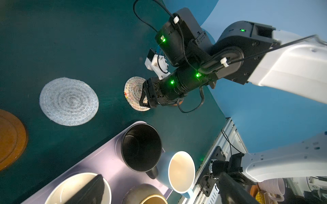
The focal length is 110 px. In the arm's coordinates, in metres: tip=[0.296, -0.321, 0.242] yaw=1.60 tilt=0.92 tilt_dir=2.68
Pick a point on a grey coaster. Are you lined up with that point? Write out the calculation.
Grey coaster: pixel (69, 101)
Going straight down, the gripper lands at: (110, 162)
Offset right in the image ≈ -0.102 m
Offset up in the image ≈ 0.122 m
Image right, in the arm's axes = (cos(yaw), sin(yaw)) = (cos(1.60), sin(1.60)) = (-0.029, 1.000)
Image up, in the arm's axes = (-sin(yaw), cos(yaw)) = (-1.000, -0.029)
Move = offset right × image right + offset up × image up = -0.102 × (-0.029, 1.000) + 0.122 × (-1.000, -0.029) = (-0.119, -0.106) m
Goal = tip + move = (0.296, -0.321) + (-0.119, -0.106) = (0.177, -0.427) m
Length of the move = √((-0.119)² + (-0.106)²) = 0.159 m
Lined up (within 0.02 m)? 0.159 ≥ 0.02, so no
